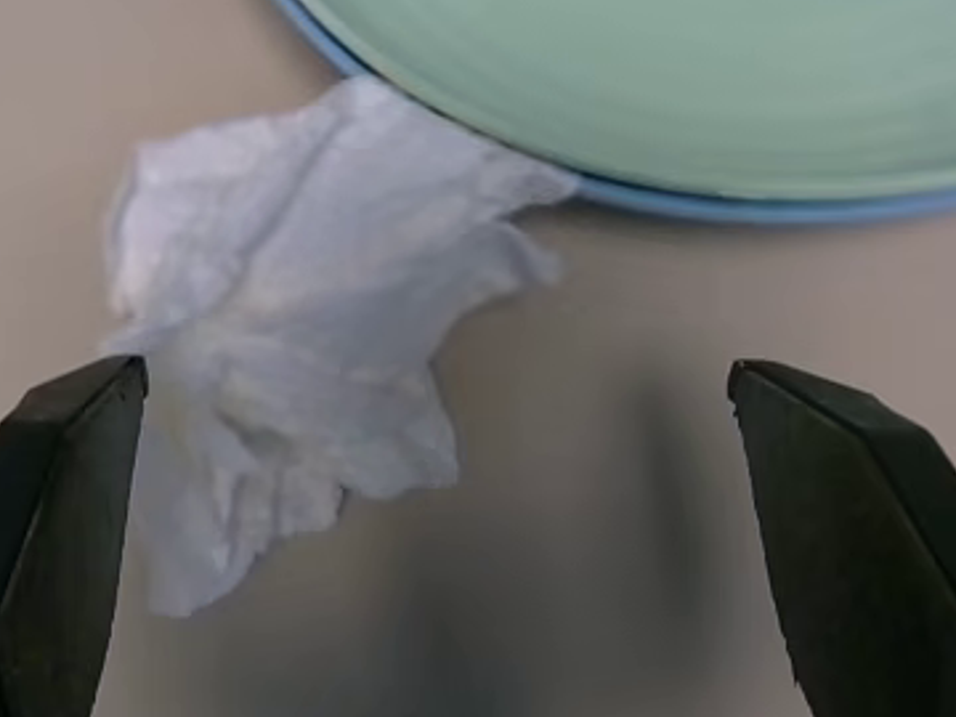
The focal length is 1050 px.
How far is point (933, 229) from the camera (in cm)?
15.8
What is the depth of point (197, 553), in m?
0.152
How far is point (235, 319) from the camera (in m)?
0.153
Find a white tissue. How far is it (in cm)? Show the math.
Pixel: (296, 261)
Opposite edges: (276, 117), (396, 495)
Apparent size = √((396 − 276)² + (495 − 117)²) = 397 px
Physical size ≈ 5.9 cm
Depth = focal length × physical size / apparent size = 1050 × 5.9 / 397 = 15.6 cm
